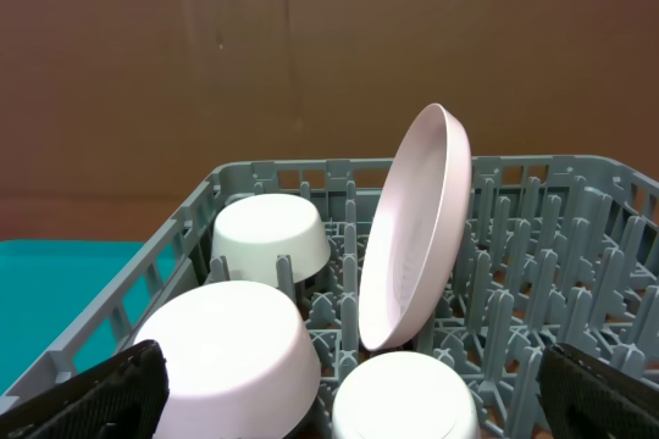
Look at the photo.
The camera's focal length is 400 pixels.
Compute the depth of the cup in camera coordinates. 156 millimetres
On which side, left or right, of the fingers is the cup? right
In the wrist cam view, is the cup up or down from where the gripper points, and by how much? 58 millimetres down
